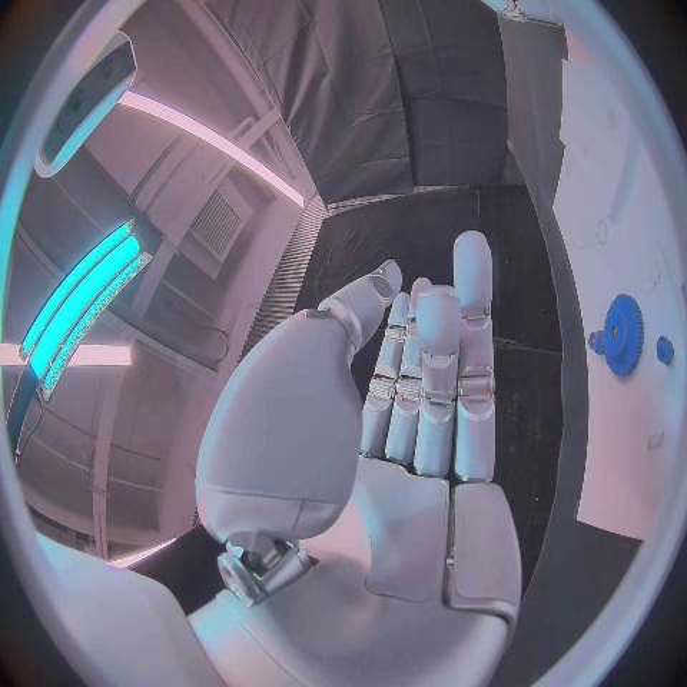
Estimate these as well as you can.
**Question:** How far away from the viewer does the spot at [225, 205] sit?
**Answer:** about 128.9 cm

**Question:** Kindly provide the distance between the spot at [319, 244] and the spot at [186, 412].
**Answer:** about 133.5 cm

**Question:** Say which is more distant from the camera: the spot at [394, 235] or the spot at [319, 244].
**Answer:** the spot at [319, 244]

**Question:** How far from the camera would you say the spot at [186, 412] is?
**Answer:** about 108.6 cm

